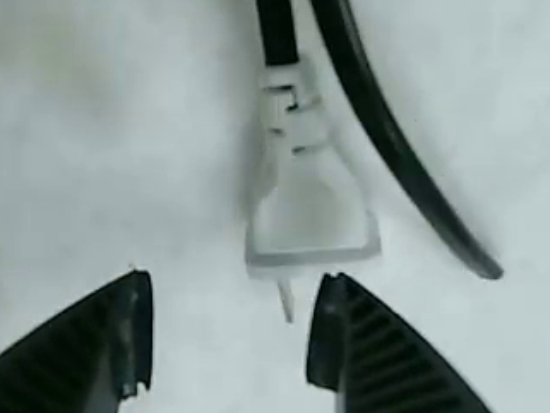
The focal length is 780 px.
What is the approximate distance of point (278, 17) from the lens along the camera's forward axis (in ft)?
0.400

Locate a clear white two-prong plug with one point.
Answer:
(310, 209)

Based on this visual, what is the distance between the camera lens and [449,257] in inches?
6.03

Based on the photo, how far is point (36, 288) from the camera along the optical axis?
0.158m

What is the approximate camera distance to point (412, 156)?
13.6cm

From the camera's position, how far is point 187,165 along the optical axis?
14.1 centimetres

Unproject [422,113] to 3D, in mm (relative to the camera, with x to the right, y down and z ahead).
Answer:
(25, -16, 136)

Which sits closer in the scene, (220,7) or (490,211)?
(220,7)

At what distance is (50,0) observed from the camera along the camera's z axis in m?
0.124

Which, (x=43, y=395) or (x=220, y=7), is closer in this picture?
(x=43, y=395)

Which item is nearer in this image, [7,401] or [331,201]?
[7,401]

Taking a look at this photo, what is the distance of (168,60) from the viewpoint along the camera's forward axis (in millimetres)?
130

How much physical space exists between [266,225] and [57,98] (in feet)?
0.147

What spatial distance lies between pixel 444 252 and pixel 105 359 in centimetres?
7.1

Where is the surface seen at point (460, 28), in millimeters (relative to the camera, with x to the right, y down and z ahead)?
(29, -28, 128)

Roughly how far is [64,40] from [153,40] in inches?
0.60

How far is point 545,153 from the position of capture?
0.141 m

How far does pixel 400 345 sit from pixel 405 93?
0.044m
